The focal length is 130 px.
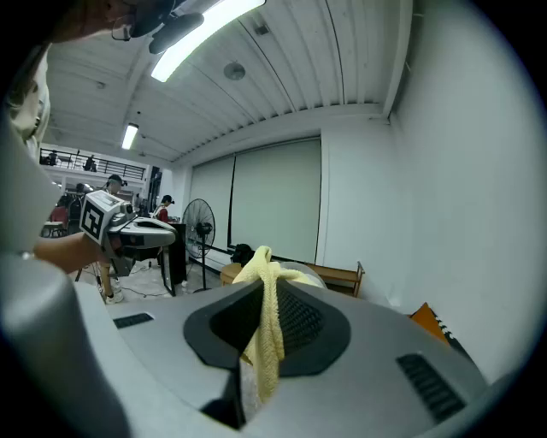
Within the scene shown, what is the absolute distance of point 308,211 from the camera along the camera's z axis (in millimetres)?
1973

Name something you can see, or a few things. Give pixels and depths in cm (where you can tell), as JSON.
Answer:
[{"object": "cloth", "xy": [267, 318]}, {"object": "standing fan", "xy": [197, 228], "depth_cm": 164.4}]

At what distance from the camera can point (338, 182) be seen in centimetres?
161.8

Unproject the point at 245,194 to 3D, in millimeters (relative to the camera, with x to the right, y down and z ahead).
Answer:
(-604, -441, 2558)

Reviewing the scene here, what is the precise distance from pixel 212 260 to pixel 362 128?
368.3 cm

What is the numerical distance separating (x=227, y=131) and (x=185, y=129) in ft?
3.25

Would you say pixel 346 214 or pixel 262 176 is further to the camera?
pixel 262 176

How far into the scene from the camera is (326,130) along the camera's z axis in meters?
1.70

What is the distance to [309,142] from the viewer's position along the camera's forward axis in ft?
6.57

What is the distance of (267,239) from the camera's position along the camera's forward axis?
2.28 meters

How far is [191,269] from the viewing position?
2.45 m

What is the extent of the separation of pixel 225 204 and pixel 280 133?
1.88 m

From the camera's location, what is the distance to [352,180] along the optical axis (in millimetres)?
1530

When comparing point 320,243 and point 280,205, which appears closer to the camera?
point 320,243

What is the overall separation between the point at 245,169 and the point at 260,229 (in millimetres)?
1303

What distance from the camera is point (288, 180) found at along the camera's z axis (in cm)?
215.0

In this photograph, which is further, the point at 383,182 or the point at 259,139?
the point at 259,139

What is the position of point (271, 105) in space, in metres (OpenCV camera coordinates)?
(-0.068, -1.837, 1.751)
